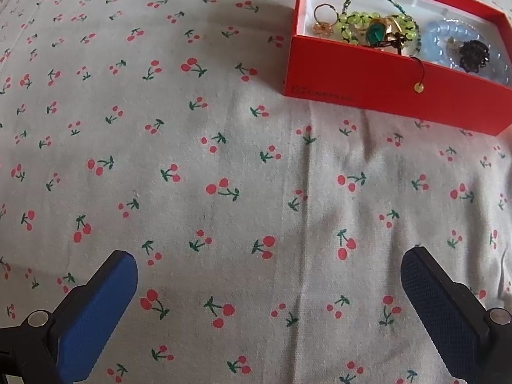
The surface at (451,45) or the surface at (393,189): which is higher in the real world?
the surface at (451,45)
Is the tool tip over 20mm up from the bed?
yes
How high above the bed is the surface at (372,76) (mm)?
30mm
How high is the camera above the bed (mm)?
170mm
